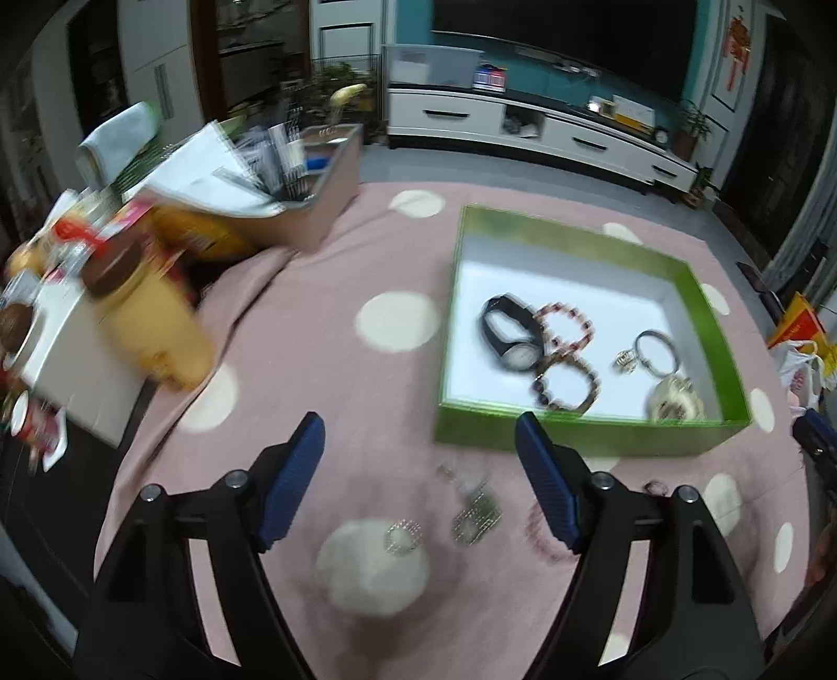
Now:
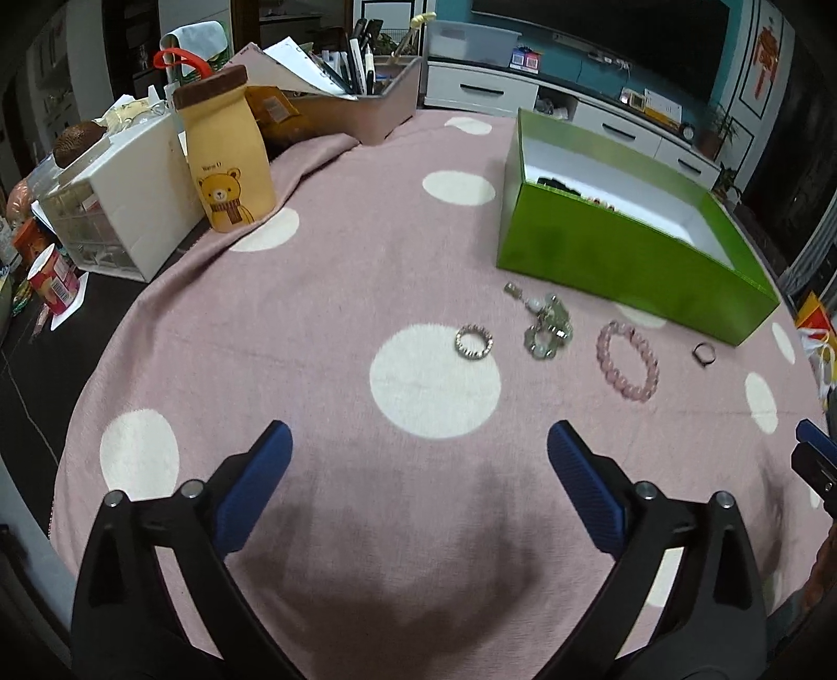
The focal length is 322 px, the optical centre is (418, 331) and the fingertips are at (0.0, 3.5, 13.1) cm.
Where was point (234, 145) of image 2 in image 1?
[155, 326]
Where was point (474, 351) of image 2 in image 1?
[403, 547]
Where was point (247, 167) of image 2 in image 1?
[174, 342]
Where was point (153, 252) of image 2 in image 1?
[114, 418]
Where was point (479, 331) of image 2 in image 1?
[408, 526]
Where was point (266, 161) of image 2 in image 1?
[194, 321]
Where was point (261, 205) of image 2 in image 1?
[198, 369]
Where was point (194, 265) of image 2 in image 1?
[151, 448]
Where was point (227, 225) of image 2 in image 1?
[171, 394]
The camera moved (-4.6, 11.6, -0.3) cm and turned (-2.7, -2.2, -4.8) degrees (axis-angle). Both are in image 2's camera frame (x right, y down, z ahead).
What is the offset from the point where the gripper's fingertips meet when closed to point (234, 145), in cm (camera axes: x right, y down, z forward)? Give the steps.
Match in image 1: (155, 326)
Lens distortion: too large to triangulate
Estimated depth ≈ 18.7 cm
Right of the camera ≈ -14.2 cm
Down from the camera ≈ -14.3 cm
Offset = (right, down, depth) - fingertips = (-14.2, -14.3, 18.7) - (0.0, 3.5, 13.1) = (-14.2, -17.8, 5.6) cm
Between the fingers? no
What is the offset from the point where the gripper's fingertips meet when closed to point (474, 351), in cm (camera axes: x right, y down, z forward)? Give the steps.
Match in image 1: (403, 547)
Lens distortion: too large to triangulate
Estimated depth ≈ 18.6 cm
Right of the camera = (x - centre x) * depth / focal length = (474 - 418) * 18.6 / 322 = 3.2 cm
Down from the camera = (y - centre y) * depth / focal length = (351 - 331) * 18.6 / 322 = 1.2 cm
Offset = (right, down, depth) - fingertips = (3.2, 1.2, 18.6) - (0.0, 3.5, 13.1) = (3.2, -2.3, 5.5) cm
Between the fingers? no
